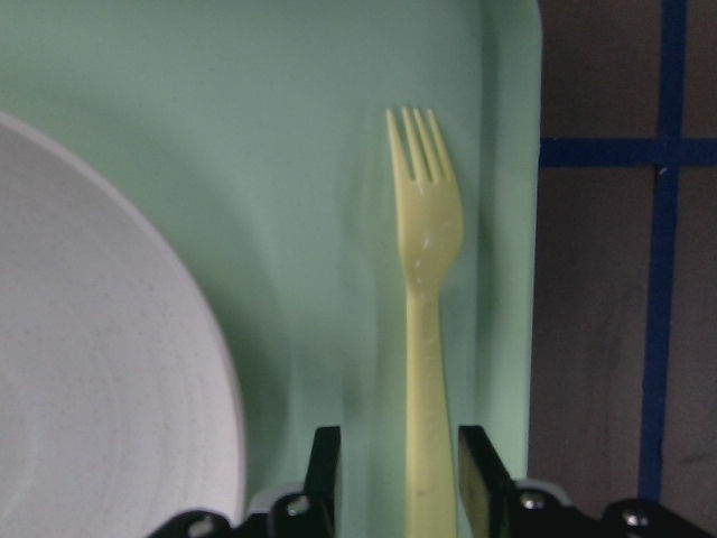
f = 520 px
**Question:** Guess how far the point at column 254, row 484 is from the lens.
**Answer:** 168 mm

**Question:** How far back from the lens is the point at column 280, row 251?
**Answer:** 162 mm

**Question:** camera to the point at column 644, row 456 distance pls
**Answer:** 195 mm

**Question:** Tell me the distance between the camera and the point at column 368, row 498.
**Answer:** 175 mm

